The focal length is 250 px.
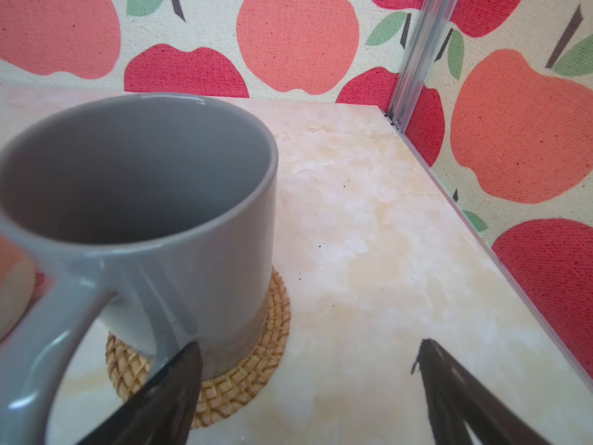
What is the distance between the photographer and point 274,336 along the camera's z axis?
16.1 cm

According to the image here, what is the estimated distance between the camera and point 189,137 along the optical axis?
0.115 meters

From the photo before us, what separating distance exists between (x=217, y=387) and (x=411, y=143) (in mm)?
443

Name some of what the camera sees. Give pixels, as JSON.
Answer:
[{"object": "grey mug", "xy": [135, 173]}]

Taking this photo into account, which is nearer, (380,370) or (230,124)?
(230,124)

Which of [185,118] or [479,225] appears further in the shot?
[479,225]

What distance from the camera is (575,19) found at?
202mm

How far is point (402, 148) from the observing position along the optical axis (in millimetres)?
338

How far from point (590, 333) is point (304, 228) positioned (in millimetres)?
269

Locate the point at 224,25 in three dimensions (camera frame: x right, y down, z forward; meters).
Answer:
(-0.101, -0.260, 0.346)

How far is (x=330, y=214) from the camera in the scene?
0.244 meters

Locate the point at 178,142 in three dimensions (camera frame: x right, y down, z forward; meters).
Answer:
(-0.053, -0.034, 0.115)

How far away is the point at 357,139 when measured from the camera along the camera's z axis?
34.1cm

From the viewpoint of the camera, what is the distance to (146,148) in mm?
110

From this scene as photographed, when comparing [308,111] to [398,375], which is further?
[308,111]

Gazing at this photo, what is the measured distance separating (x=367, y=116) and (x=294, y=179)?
20.0cm

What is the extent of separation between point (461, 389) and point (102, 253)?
97 millimetres

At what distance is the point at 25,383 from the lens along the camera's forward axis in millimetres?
51
